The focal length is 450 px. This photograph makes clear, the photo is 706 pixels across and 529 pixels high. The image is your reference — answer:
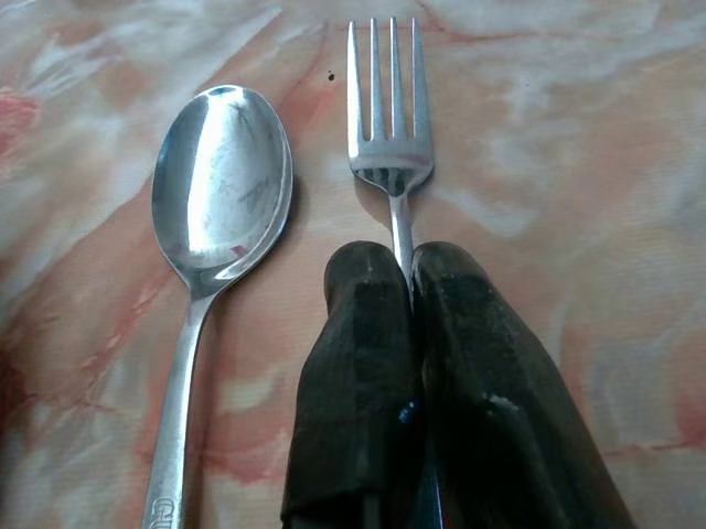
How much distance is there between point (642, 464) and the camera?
83 millimetres

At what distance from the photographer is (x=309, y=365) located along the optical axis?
0.218 feet

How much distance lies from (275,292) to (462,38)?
0.095 m

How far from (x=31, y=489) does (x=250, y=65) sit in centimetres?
13.7

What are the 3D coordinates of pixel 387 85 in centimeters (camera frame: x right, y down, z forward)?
(1.0, -5.4, 13.4)

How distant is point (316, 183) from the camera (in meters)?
0.125

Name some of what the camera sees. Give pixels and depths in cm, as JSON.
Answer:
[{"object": "spoon", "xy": [216, 220], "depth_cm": 12.0}]

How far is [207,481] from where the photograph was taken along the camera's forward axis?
0.295 feet

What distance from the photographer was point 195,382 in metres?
0.105

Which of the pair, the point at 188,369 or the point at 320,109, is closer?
the point at 188,369

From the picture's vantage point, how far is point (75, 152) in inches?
6.07

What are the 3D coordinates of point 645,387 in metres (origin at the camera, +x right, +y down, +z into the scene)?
(0.058, 0.025, 0.087)

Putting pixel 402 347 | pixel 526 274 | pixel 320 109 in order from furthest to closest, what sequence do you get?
pixel 320 109 → pixel 526 274 → pixel 402 347

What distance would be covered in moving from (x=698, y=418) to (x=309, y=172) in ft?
0.344

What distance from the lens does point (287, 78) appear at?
157 mm

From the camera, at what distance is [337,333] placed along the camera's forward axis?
6.7 cm

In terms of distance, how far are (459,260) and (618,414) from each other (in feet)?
0.147

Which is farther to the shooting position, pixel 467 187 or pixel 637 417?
pixel 467 187
